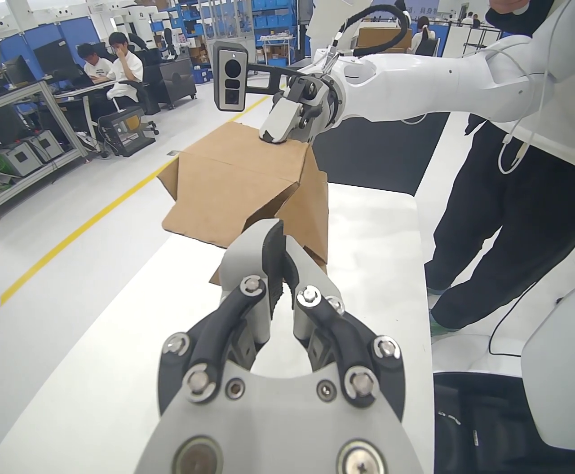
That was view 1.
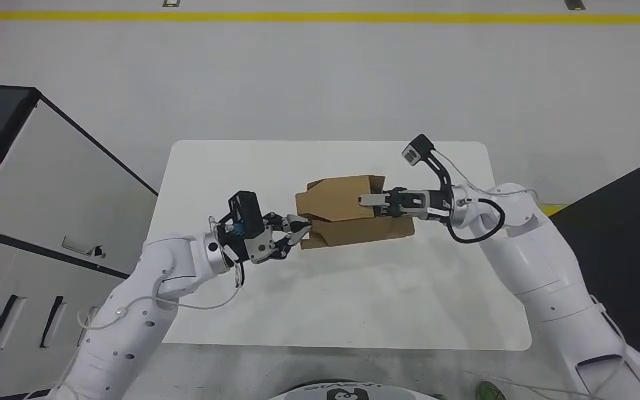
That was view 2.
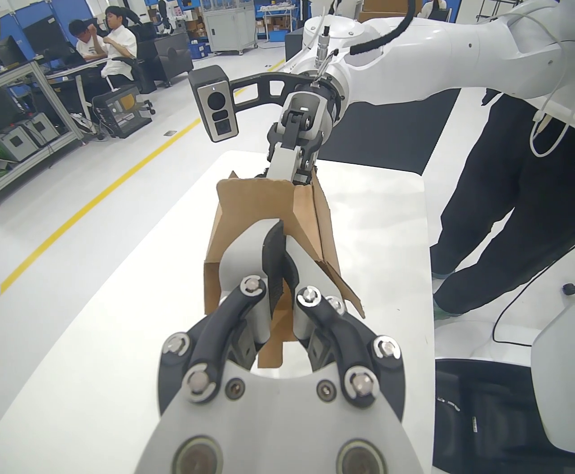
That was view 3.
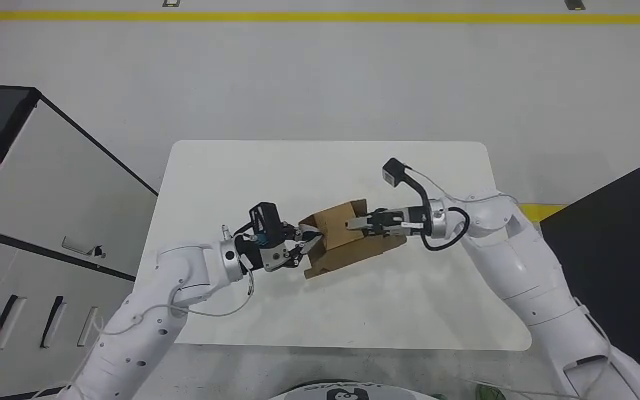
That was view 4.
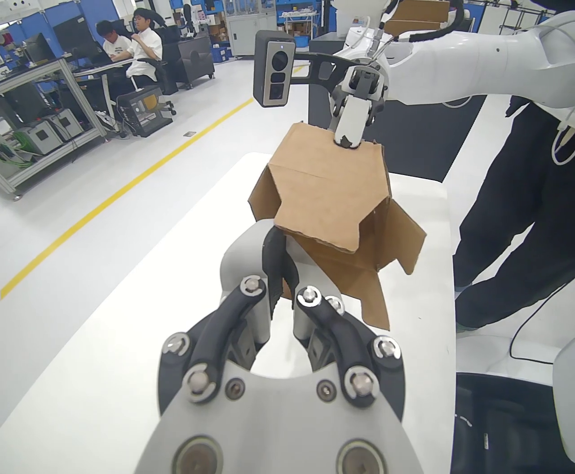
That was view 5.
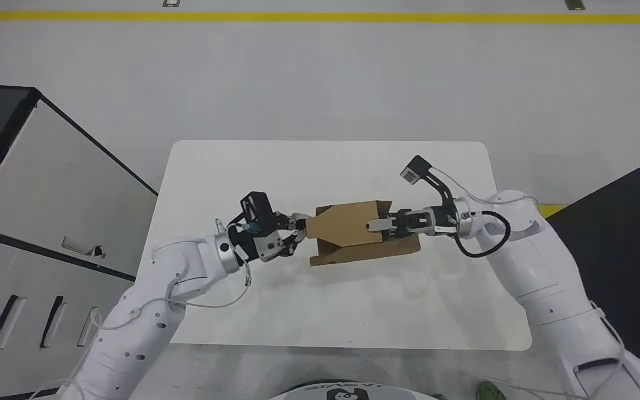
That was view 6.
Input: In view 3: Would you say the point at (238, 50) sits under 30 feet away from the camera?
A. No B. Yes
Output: B
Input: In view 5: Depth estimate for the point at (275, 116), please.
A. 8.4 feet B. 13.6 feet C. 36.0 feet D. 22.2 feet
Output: A
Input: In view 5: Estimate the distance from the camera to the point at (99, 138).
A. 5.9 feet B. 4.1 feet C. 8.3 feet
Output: C
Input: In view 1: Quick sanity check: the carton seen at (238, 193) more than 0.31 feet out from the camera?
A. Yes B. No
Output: A
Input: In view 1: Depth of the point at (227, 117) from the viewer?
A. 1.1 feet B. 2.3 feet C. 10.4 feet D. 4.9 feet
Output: C
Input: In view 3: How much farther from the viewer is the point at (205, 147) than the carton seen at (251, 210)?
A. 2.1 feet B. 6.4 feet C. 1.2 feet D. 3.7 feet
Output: B
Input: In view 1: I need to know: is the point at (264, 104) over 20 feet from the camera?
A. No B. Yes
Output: A
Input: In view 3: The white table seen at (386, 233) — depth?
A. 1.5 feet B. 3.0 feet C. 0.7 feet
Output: A
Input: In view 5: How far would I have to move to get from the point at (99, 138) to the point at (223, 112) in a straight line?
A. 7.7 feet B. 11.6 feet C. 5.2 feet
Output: C
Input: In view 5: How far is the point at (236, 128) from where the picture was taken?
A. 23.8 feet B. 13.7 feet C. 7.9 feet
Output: C
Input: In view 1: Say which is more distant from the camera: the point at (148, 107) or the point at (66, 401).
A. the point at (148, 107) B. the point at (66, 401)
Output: A
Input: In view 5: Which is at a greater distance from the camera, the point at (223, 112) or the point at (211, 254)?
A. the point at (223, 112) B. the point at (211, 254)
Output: A
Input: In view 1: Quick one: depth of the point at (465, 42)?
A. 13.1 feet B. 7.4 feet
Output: A
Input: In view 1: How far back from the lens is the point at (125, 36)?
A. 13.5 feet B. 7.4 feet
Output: B
